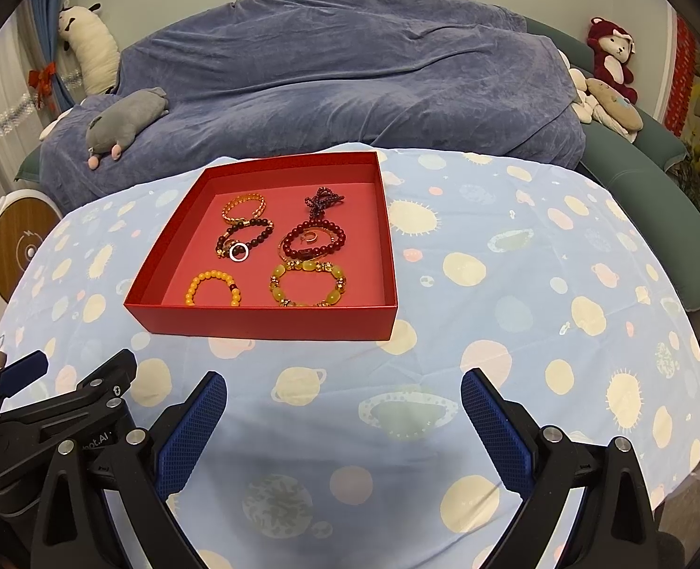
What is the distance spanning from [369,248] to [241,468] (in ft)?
0.78

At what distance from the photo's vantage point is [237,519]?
0.15 metres

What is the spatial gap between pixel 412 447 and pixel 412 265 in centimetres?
17.3

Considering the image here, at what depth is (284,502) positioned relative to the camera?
0.16m

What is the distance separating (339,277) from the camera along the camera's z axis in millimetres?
273

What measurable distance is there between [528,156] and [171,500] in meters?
1.20

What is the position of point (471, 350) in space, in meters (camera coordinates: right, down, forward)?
(0.103, 0.055, 0.227)

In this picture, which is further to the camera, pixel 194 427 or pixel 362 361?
pixel 362 361

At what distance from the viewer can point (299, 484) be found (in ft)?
0.55

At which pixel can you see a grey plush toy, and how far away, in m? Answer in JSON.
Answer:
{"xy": [122, 121], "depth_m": 0.709}

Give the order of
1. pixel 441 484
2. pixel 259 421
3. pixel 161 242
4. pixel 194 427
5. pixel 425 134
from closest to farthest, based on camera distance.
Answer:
1. pixel 194 427
2. pixel 441 484
3. pixel 259 421
4. pixel 161 242
5. pixel 425 134

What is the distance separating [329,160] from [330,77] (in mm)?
902

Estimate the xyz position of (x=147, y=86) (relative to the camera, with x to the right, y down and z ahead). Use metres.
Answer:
(-1.017, -1.022, 0.950)

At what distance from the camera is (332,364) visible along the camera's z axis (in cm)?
22.6

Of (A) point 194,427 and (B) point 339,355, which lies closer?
(A) point 194,427

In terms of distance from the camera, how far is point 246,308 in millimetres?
203

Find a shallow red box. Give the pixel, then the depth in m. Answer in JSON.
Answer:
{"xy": [267, 323], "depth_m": 0.218}

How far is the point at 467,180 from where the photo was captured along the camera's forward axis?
39.5 cm

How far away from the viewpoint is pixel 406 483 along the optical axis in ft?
0.54

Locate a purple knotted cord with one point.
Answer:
[322, 198]
